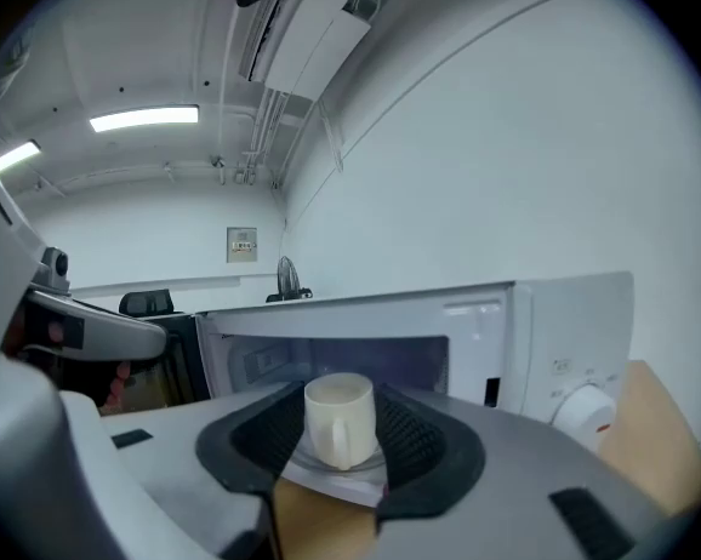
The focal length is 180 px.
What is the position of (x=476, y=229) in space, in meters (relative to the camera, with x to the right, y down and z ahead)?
(0.471, -0.192, 0.608)

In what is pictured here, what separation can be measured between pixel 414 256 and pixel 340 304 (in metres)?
0.809

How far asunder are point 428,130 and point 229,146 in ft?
8.252

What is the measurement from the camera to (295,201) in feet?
7.503

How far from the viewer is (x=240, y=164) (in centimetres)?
210.3

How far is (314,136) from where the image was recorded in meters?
1.747

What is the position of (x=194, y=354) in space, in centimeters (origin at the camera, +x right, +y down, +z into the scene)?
(-20.7, 9.8, 18.6)

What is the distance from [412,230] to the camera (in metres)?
0.860

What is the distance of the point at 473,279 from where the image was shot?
62.6 cm

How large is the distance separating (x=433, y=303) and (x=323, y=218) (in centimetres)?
168.5

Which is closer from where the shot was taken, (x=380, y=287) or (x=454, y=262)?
(x=454, y=262)

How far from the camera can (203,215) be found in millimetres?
2091

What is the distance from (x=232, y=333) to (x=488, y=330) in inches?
9.35

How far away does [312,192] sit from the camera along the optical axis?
184.4cm

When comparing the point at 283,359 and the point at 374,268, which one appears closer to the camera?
the point at 283,359

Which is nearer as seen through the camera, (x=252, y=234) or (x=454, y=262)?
(x=454, y=262)

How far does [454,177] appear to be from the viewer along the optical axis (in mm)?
658

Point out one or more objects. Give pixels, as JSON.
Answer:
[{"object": "glass turntable", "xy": [318, 474]}, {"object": "cream cup", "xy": [341, 421]}]
